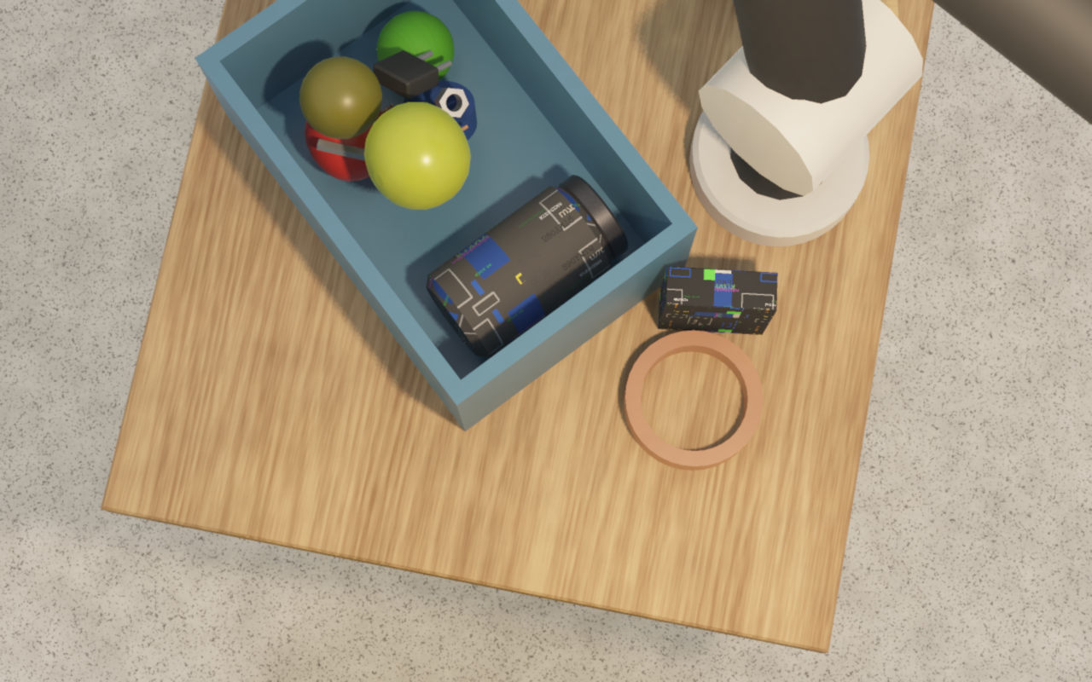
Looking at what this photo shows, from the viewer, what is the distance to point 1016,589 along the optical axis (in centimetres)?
208.5

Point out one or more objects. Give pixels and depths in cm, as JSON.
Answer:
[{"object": "nut", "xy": [460, 101], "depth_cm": 124.2}]

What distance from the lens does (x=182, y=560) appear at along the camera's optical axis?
6.866 ft

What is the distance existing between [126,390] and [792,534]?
1103mm

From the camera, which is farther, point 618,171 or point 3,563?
point 3,563

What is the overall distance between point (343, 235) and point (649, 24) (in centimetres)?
31.3

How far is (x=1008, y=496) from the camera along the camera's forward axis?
2.106 meters

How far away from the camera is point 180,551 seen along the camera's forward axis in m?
2.095

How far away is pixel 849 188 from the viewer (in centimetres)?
127.9

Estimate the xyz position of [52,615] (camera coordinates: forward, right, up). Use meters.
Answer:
(2.081, -0.578, -0.321)

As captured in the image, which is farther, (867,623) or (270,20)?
(867,623)

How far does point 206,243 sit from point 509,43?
0.880 ft

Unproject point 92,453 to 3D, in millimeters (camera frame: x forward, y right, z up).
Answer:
(2118, -540, -134)

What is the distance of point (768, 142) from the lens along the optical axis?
112.1cm

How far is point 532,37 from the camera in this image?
47.72 inches

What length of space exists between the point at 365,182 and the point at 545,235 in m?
0.163

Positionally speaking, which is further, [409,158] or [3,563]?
[3,563]

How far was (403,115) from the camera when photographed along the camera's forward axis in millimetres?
1186
